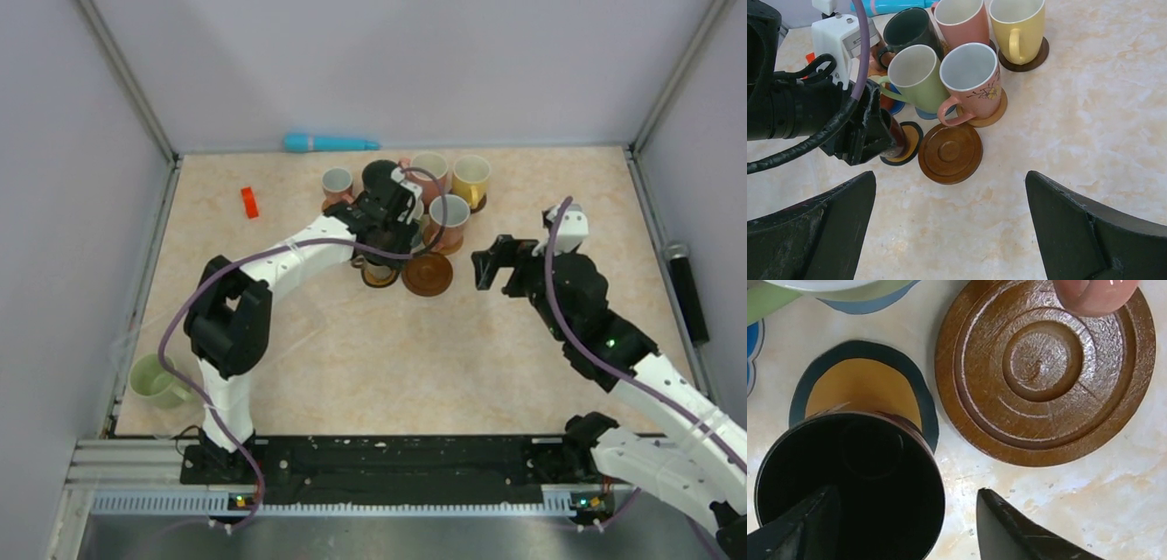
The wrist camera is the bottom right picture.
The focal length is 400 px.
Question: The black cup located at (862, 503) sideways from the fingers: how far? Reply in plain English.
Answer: Roughly 21mm left.

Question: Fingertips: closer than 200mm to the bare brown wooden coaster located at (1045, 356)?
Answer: yes

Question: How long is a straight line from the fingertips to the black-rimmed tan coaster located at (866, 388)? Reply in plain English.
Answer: Roughly 86mm.

